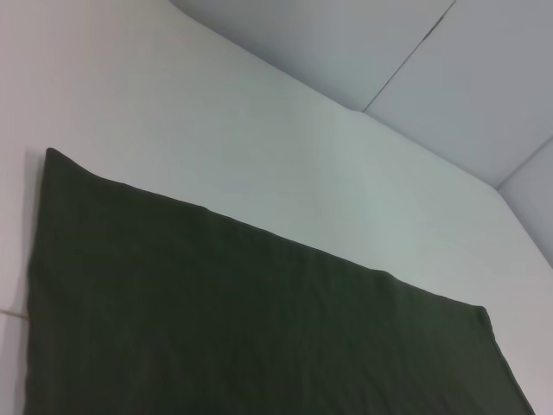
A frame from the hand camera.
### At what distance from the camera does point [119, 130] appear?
18.1 inches

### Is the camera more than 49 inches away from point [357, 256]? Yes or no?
no

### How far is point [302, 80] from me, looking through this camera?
33.2 inches

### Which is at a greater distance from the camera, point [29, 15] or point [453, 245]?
point [453, 245]

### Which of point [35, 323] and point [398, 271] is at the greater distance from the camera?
point [398, 271]

